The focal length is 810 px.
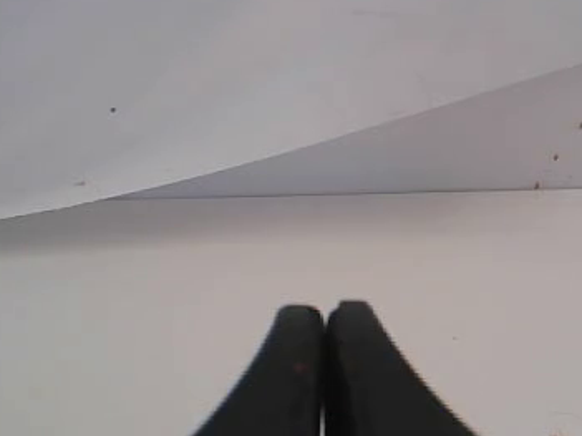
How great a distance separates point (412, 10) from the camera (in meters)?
0.572

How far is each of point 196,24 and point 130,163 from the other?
0.119 metres

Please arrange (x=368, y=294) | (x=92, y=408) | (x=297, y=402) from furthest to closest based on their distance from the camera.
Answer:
1. (x=368, y=294)
2. (x=92, y=408)
3. (x=297, y=402)

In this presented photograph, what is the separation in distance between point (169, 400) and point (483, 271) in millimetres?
254

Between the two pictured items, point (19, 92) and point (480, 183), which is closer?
point (19, 92)

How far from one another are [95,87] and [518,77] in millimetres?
311

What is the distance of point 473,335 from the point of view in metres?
0.531

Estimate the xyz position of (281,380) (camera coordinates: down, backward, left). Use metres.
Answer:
(0.018, -0.092, 0.001)

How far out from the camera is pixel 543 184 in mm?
719

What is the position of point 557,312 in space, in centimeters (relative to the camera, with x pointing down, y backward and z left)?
(6.4, -55.5, -18.1)

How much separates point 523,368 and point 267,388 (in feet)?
1.445

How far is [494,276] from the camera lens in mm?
598

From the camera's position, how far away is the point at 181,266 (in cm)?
61.8

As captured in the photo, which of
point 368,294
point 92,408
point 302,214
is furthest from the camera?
point 302,214

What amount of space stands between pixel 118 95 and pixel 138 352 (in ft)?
0.631

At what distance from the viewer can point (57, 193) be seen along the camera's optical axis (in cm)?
63.1

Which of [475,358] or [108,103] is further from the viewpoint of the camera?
[108,103]

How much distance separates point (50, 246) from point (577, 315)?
1.304 ft

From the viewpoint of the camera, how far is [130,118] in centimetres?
60.5

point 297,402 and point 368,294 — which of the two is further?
point 368,294

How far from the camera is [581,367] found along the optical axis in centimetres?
50.1

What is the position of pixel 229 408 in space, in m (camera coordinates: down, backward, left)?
(0.020, -0.087, 0.006)

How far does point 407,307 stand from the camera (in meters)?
0.563
